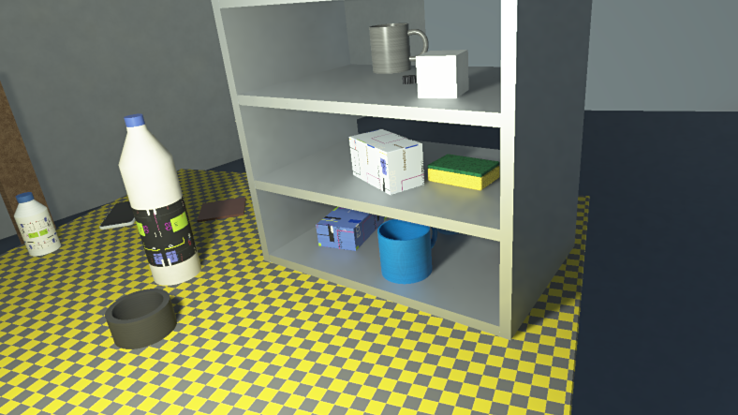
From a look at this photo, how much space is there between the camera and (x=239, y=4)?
791mm

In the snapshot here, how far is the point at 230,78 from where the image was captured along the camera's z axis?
86.8 cm

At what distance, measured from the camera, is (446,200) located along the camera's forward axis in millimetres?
767

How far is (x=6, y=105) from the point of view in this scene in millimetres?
2117

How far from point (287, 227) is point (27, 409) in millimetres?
499

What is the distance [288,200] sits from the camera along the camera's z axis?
1.019 metres

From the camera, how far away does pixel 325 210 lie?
3.658ft

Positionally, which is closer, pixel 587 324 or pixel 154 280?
pixel 154 280

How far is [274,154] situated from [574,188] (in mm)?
551

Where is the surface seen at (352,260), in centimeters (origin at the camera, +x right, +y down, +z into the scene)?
(-3.0, 9.9, 94.4)

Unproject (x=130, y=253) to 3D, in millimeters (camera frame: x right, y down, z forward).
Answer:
(-508, 98, 1105)

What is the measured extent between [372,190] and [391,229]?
10.3cm

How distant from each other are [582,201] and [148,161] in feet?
2.915

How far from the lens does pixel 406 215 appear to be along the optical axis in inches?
29.56

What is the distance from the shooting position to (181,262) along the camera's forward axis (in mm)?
957

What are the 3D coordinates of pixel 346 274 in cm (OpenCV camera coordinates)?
(-3.8, 11.8, 90.3)

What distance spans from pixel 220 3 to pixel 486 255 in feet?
2.026

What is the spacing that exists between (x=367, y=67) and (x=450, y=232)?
37.3 centimetres

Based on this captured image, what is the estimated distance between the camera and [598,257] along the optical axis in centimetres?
224.3
